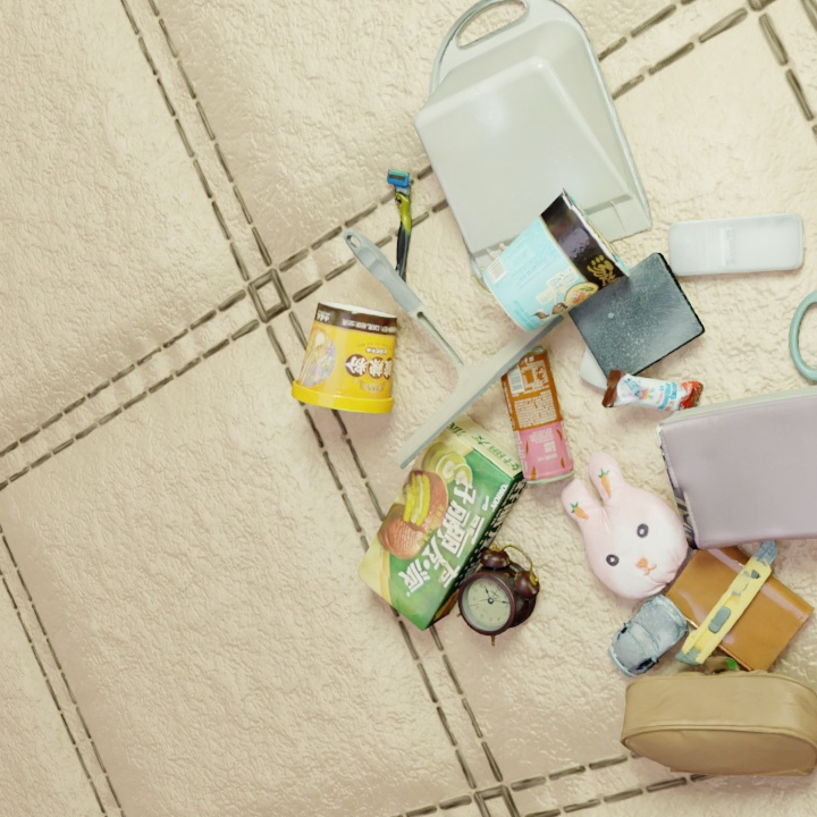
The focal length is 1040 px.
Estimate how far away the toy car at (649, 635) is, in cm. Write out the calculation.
Opposite edges: (615, 665), (678, 608)
Physical span across the line of sight ≈ 9.2 cm
Apparent span = √((678 - 615)² + (665 - 608)²) = 85 px
Depth = focal length · physical span / apparent span = 1040 · 9.2 / 85 = 112.6 cm
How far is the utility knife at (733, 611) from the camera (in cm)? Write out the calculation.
Opposite edges: (777, 545), (685, 664)
Physical span across the line of sight ≈ 15.5 cm
Apparent span = √((777 - 685)² + (664 - 545)²) = 150 px
Depth = focal length · physical span / apparent span = 1040 · 15.5 / 150 = 107.5 cm
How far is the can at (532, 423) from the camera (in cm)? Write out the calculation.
Opposite edges: (522, 356), (552, 482)
Physical span across the line of sight ≈ 14.2 cm
Apparent span = √((552 - 522)² + (482 - 356)²) = 130 px
Depth = focal length · physical span / apparent span = 1040 · 14.2 / 130 = 113.6 cm
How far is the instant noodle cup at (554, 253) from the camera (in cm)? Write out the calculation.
Opposite edges: (501, 306), (598, 231)
Physical span across the line of sight ≈ 12.3 cm
Apparent span = √((598 - 501)² + (306 - 231)²) = 123 px
Depth = focal length · physical span / apparent span = 1040 · 12.3 / 123 = 104.0 cm
